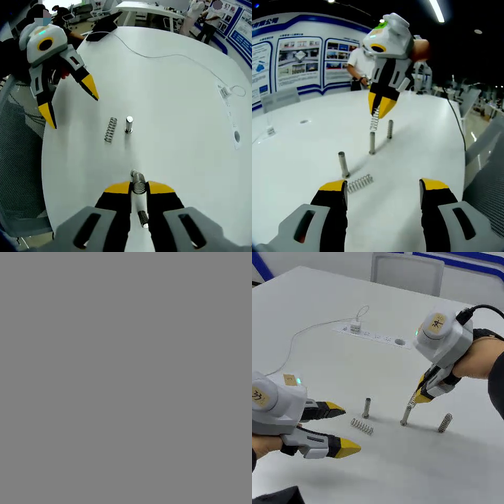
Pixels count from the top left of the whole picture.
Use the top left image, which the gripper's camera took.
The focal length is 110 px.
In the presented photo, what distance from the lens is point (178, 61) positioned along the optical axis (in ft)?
1.111

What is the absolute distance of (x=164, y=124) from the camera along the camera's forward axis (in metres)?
0.245

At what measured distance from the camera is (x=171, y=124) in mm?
246

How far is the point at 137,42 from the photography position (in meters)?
0.379

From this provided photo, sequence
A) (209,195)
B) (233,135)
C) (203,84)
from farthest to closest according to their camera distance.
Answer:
(203,84) > (233,135) > (209,195)

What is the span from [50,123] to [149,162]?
0.201m

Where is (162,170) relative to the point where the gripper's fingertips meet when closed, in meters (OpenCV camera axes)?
(0.055, 0.026, 0.087)

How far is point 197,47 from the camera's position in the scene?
0.420m

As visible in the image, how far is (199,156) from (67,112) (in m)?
0.344

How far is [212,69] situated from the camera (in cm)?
34.7

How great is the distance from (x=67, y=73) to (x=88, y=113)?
0.107m

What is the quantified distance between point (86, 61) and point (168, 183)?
0.437 m

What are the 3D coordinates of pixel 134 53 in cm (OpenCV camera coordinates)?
(2.4, -26.4, 34.2)

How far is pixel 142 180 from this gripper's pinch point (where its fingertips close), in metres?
0.012

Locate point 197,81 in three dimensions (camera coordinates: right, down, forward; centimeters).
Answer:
(24.0, -15.6, 30.3)

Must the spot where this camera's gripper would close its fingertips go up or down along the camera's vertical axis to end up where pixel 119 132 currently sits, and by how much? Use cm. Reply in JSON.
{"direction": "up", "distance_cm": 5.3}

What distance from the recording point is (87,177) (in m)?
0.203

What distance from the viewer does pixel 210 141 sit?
0.754ft

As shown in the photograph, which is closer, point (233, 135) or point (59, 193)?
point (59, 193)

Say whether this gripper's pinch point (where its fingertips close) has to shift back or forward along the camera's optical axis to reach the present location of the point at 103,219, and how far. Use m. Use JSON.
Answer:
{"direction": "back", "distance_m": 0.077}

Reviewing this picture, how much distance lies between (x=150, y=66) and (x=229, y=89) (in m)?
0.305

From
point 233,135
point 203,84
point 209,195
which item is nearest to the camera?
point 209,195

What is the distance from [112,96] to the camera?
0.888ft

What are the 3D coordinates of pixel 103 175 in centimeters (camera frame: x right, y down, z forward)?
(-4.8, 9.8, 20.6)

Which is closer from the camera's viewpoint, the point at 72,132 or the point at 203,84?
the point at 72,132

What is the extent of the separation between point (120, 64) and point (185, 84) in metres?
0.215

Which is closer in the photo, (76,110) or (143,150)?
(143,150)
